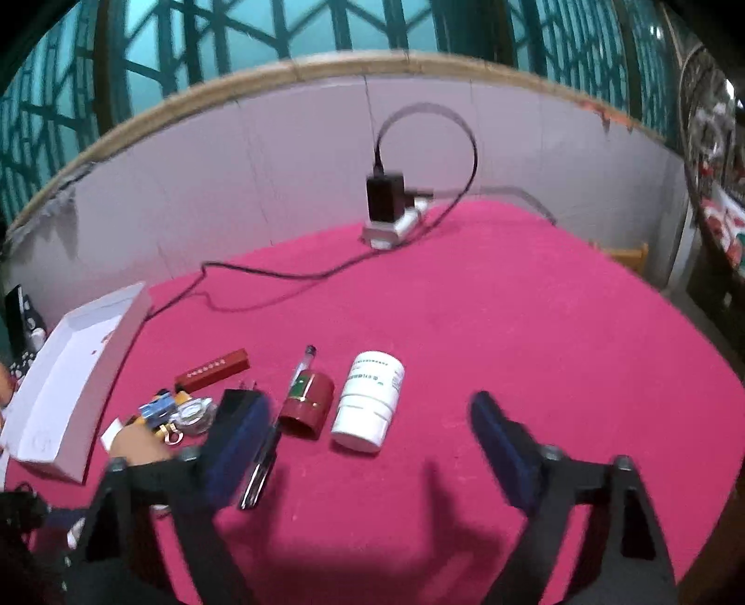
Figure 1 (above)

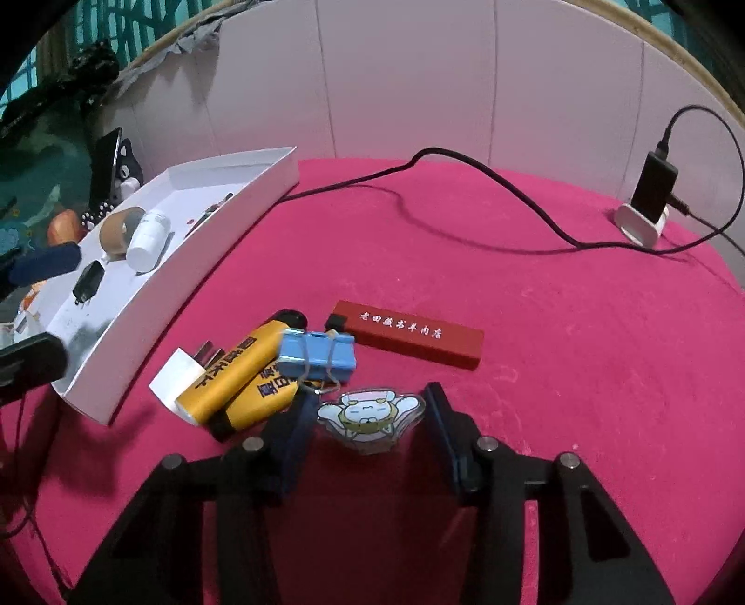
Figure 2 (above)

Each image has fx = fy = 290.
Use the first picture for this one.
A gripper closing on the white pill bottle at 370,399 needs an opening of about 3.5 centimeters.
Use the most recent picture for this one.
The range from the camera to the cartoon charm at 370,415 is 10.9 centimeters.
